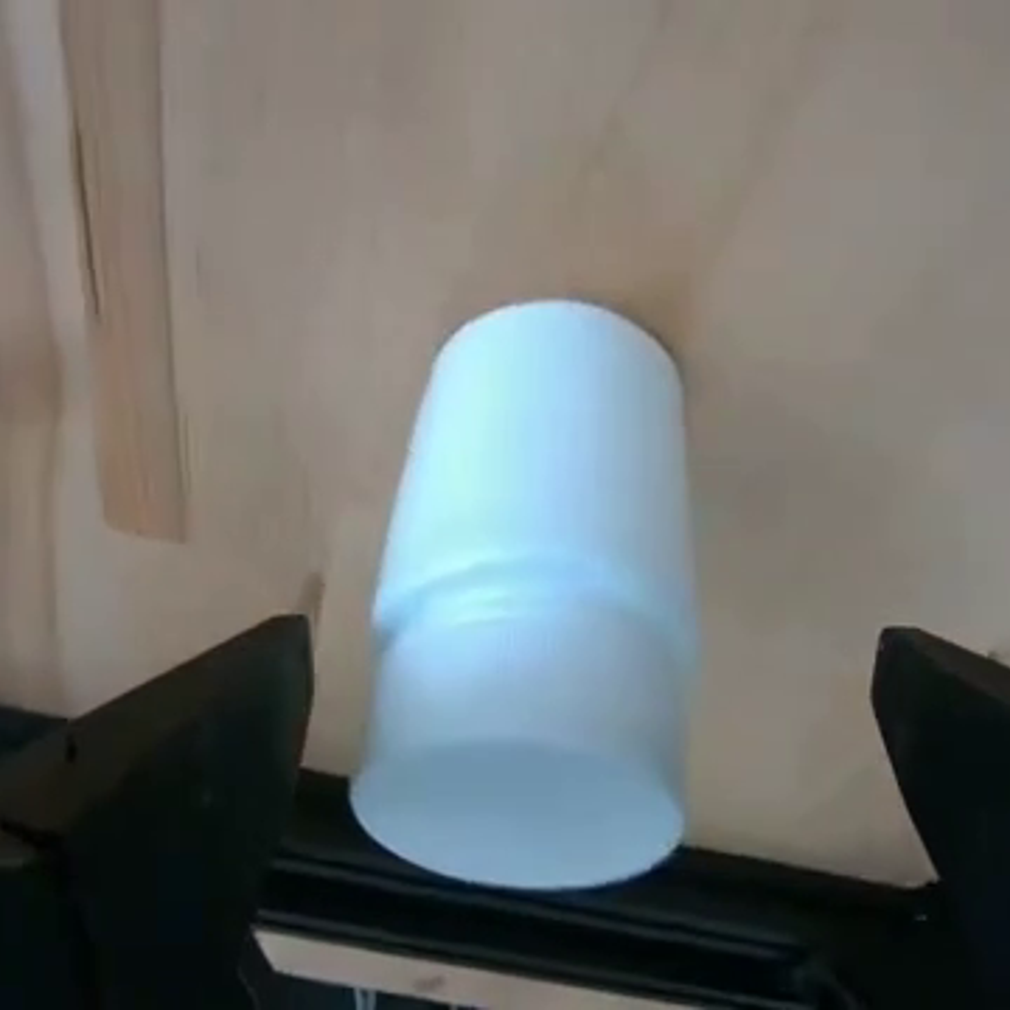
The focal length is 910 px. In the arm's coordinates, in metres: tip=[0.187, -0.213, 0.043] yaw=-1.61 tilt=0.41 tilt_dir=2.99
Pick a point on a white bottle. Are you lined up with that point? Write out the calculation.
White bottle: pixel (531, 607)
Spot straight below the gripper: (606, 670)
Error right in the image ≈ -0.009 m
Error up in the image ≈ 0.019 m
Image right, in the arm's axes = (cos(yaw), sin(yaw)) = (cos(-1.61), sin(-1.61)) = (-0.039, -0.999)
Image up, in the arm's axes = (-sin(yaw), cos(yaw)) = (0.999, -0.039)
Move = error right * image right + error up * image up = -0.009 * (-0.039, -0.999) + 0.019 * (0.999, -0.039) = (0.019, 0.008) m
Target = tip + move = (0.187, -0.213) + (0.019, 0.008) = (0.206, -0.205) m
Length of the move = sqrt(0.019^2 + 0.008^2) = 0.021 m
Lined up (within 0.02 m)? 0.021 >= 0.02, so no
